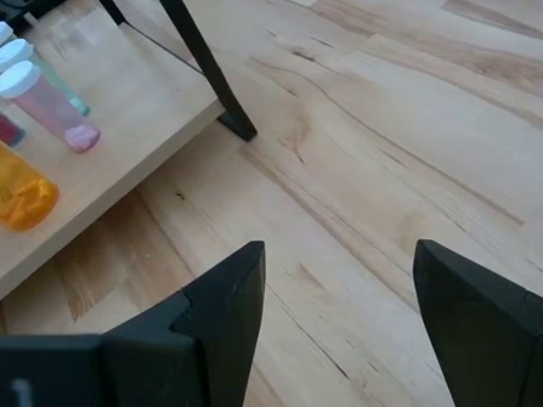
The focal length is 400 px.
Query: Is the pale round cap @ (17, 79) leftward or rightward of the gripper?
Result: Left.
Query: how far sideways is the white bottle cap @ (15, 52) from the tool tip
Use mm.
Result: 199 mm left.
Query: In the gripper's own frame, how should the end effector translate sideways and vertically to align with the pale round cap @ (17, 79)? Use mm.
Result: 181 mm left; 35 mm up.
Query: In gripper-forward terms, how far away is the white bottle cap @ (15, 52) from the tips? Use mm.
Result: 177 mm.
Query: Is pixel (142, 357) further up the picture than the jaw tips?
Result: No.
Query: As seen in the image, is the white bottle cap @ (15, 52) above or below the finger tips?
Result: Above.
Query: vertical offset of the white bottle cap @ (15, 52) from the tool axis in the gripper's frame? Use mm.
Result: 49 mm up.
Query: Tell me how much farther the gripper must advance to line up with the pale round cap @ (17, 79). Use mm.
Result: 147 mm.
